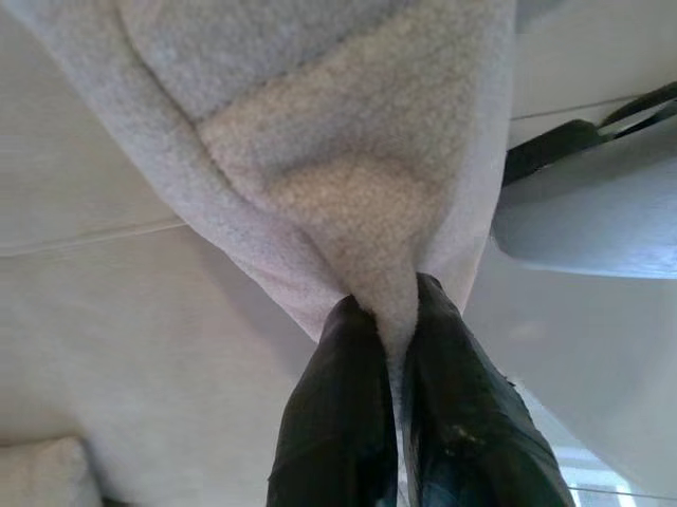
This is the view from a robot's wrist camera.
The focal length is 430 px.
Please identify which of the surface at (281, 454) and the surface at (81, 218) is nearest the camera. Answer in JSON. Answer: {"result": "surface at (281, 454)"}
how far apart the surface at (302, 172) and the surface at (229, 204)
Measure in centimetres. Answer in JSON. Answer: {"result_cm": 1.3}
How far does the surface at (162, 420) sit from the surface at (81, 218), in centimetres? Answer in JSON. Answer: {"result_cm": 18.2}
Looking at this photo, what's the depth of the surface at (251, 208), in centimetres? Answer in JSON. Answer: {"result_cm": 6.6}
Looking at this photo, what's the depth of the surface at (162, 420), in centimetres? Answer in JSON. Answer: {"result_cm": 36.0}
